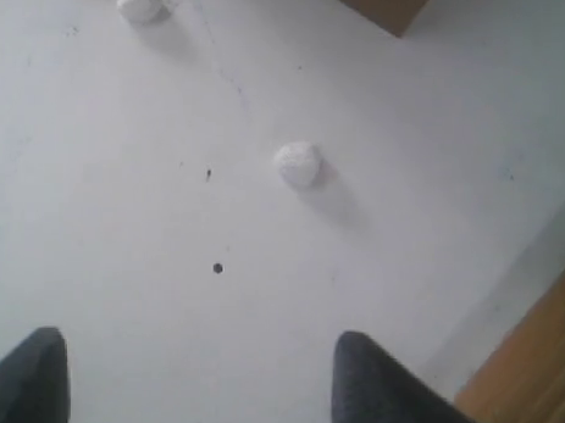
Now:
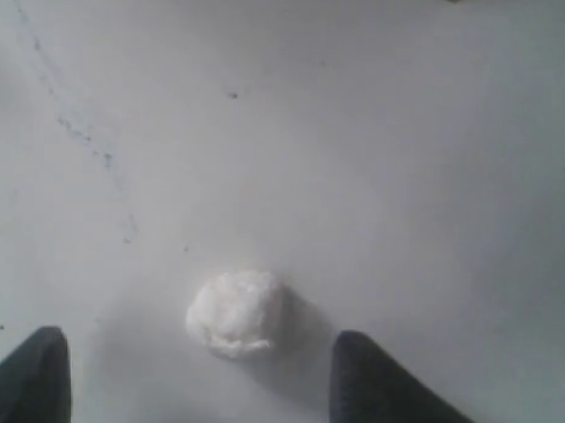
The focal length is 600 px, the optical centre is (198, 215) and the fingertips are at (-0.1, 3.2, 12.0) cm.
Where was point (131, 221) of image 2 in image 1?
[248, 118]
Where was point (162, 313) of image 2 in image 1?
[260, 161]
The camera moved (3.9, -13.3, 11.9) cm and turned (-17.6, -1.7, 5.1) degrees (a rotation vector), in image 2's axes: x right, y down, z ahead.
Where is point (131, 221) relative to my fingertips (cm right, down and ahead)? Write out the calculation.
Same point in image 1: (248, 118)
Lens distortion: small
Without the rotation = (248, 118) rotated by (17.6, 1.7, -5.1) degrees = (254, -94)
Disparity in y = -94 - 221 = -315 px
Pixels from centre = -94 - 215 = -309 px
Depth = (focal length * move down - pixels from centre * move ahead) / disparity = (600 * (-13.3) - (-309) * 11.9) / (-315) = (-7980 - (-3677.1)) / (-315) = -4302.9 / (-315) = 13.7 cm
Right of the camera = (x - centre x) * depth / focal length = (131 - 198) * 13.7 / 600 = -1.5 cm
Down from the camera = (y - centre y) * depth / focal length = (221 - 215) * 13.7 / 600 = 0.1 cm
Offset = (right, down, depth) - fingertips = (-1.5, 0.1, 13.7) - (-0.1, 3.2, 12.0) = (-1.4, -3.1, 1.7) cm
Between the fingers? no
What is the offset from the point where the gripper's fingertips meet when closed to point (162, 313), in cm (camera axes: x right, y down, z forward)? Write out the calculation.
Same point in image 1: (260, 161)
Lens distortion: small
Without the rotation = (260, 161) rotated by (17.6, 1.7, -5.1) degrees = (270, -44)
Disparity in y = -44 - 313 = -357 px
Pixels from centre = -44 - 215 = -259 px
Depth = (focal length * move down - pixels from centre * move ahead) / disparity = (600 * (-13.3) - (-259) * 11.9) / (-357) = (-7980 - (-3082.1)) / (-357) = -4897.9 / (-357) = 13.7 cm
Right of the camera = (x - centre x) * depth / focal length = (162 - 198) * 13.7 / 600 = -0.8 cm
Down from the camera = (y - centre y) * depth / focal length = (313 - 215) * 13.7 / 600 = 2.2 cm
Offset = (right, down, depth) - fingertips = (-0.8, 2.2, 13.7) - (-0.1, 3.2, 12.0) = (-0.7, -1.0, 1.7) cm
Between the fingers? no
